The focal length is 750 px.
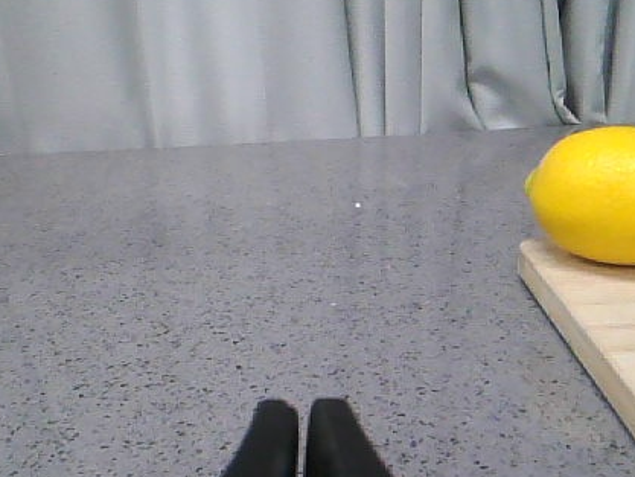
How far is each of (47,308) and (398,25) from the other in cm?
42.1

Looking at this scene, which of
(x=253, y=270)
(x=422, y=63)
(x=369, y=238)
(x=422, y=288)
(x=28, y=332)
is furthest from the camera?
(x=422, y=63)

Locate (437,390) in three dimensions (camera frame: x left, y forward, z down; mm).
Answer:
(-48, 302, 61)

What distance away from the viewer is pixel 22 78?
679mm

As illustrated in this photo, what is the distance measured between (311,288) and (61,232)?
0.197 m

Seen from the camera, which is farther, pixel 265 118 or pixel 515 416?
pixel 265 118

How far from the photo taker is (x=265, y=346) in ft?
1.119

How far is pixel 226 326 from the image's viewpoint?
362mm

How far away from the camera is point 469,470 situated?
10.08 inches

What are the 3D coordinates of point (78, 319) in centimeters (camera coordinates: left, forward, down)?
(12.0, 37.6, 4.1)

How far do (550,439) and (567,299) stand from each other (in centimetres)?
8.0

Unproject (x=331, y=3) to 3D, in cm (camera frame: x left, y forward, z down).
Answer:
(-1.2, 67.0, -20.9)

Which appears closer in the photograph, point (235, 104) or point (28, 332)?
point (28, 332)

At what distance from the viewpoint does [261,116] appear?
0.707 metres

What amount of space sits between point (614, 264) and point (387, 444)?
16.0 cm

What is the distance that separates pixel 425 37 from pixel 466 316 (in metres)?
0.381

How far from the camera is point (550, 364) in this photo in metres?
0.317

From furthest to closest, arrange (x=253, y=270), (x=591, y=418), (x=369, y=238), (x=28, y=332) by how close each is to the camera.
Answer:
(x=369, y=238)
(x=253, y=270)
(x=28, y=332)
(x=591, y=418)

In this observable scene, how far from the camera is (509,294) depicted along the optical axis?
0.380 m

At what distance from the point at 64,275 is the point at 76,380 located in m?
0.125

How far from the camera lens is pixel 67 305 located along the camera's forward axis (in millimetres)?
392

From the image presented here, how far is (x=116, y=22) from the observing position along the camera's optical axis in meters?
0.668

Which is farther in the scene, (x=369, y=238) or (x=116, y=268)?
(x=369, y=238)
